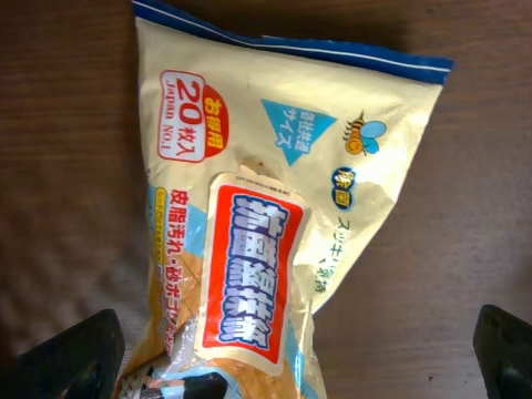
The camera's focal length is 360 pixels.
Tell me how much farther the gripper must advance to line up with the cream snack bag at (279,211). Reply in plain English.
The along-axis distance from the fingertips to the cream snack bag at (279,211) works out to 6.5 centimetres.
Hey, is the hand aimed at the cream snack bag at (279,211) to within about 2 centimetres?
yes
